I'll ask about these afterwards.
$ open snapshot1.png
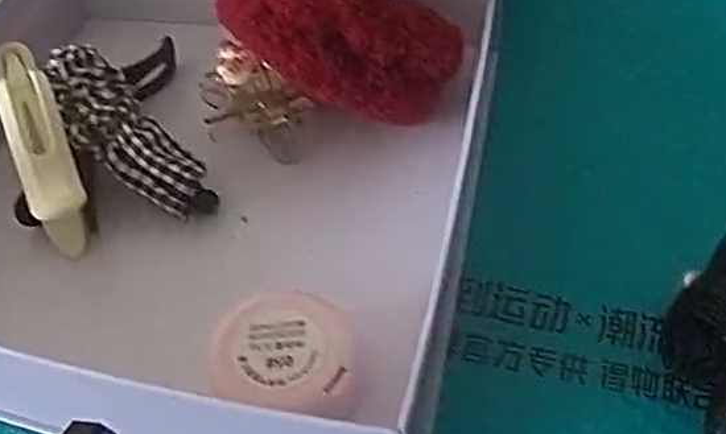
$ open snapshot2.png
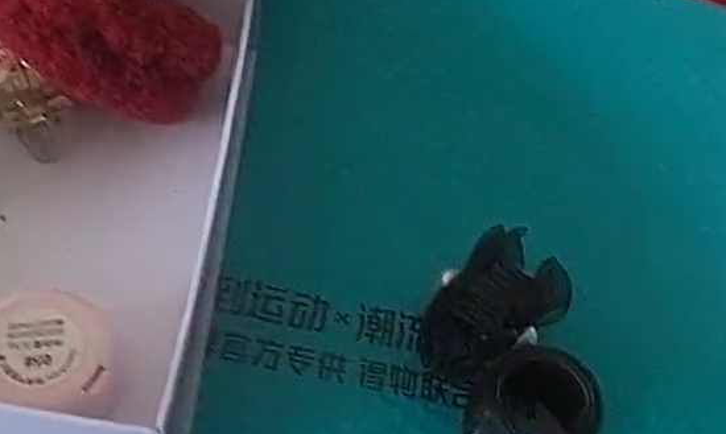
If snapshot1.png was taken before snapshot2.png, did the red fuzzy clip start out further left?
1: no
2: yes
1
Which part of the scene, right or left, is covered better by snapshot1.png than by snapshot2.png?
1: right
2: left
2
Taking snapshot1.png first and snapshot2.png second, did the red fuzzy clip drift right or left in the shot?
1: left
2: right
1
